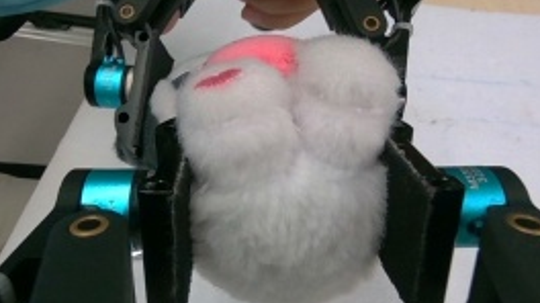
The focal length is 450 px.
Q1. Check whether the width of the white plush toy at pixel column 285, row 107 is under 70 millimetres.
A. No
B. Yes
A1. B.

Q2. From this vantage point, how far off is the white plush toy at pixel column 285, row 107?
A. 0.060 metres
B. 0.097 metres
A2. B.

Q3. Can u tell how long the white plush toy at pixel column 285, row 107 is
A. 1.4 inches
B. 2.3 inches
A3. B.

